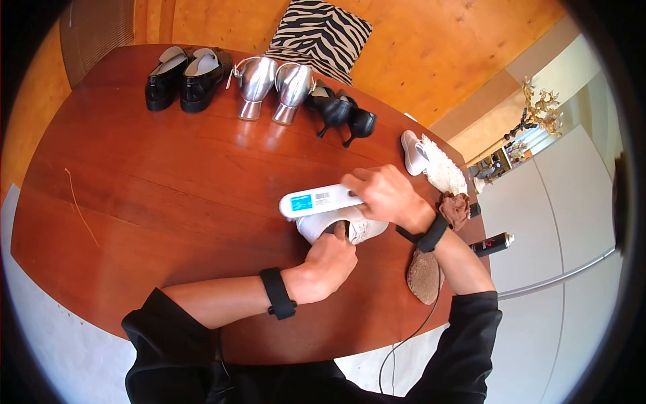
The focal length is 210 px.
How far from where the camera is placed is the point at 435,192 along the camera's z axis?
0.58m

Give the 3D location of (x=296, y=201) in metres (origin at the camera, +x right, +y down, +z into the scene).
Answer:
(-0.024, -0.003, 0.292)

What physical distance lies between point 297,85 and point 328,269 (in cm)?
31.7

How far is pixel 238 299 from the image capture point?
19.6 cm

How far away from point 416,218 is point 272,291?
204mm

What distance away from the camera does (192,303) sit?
7.03 inches

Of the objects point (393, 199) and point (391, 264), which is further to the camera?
point (391, 264)

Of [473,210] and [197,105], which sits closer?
[197,105]

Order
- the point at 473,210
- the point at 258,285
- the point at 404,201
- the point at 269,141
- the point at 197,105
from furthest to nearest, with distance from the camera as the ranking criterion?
the point at 473,210 > the point at 269,141 > the point at 197,105 > the point at 404,201 > the point at 258,285

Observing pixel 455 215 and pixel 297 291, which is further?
pixel 455 215

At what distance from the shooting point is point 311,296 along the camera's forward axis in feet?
0.74

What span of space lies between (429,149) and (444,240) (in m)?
0.55

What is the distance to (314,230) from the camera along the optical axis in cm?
30.0

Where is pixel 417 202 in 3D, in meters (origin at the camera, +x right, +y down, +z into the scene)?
(0.143, -0.002, 0.259)

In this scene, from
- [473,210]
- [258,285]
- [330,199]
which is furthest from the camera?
[473,210]

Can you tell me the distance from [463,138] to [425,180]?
142.9 cm

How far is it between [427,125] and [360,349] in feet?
6.14

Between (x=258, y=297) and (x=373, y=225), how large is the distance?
0.24 metres

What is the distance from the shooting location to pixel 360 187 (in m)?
0.27

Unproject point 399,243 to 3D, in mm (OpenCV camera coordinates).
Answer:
(180, 82, 403)

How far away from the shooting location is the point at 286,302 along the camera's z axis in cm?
20.8

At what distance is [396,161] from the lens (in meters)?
0.54

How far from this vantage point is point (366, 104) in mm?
584
